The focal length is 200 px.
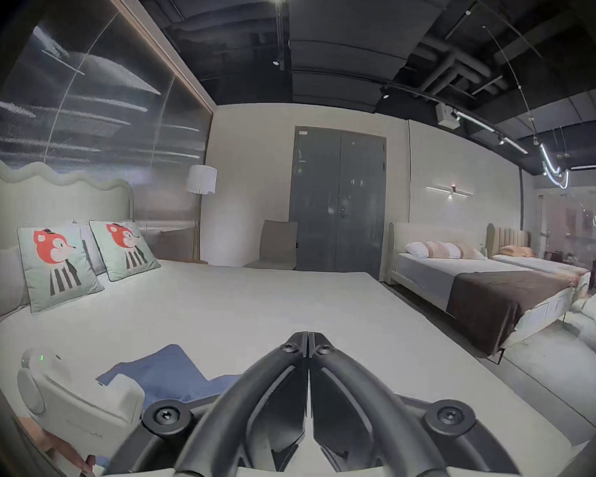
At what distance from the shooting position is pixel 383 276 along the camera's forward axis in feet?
9.750

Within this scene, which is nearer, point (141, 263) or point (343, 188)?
point (141, 263)

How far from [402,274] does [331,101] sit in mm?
2795

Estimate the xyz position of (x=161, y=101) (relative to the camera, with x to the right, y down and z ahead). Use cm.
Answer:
(-150.4, -148.2, 154.8)

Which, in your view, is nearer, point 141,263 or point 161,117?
point 141,263

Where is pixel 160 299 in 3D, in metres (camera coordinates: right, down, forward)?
(-0.573, 0.242, 0.693)

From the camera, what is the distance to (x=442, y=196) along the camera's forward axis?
2.845 m

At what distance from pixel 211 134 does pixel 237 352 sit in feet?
10.884

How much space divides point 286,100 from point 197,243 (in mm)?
2624

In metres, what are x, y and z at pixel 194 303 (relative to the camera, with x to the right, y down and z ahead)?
(-0.412, 0.249, 0.709)

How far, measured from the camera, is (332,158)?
285.8 cm

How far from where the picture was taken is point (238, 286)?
955mm

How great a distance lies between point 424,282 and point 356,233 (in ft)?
4.236

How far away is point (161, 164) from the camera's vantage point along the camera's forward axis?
184.6cm

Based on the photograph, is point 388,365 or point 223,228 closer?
point 388,365

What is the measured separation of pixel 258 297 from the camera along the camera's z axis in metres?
0.838

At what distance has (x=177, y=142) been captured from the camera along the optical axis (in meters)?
2.060

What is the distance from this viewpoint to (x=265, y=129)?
2.815m

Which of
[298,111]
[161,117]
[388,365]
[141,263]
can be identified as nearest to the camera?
[388,365]

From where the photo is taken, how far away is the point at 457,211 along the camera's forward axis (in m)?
2.857

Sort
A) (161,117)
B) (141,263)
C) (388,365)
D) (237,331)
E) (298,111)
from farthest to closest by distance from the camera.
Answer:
(298,111), (161,117), (141,263), (237,331), (388,365)

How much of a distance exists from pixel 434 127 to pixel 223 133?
3.666 metres

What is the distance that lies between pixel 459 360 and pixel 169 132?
9.507 ft
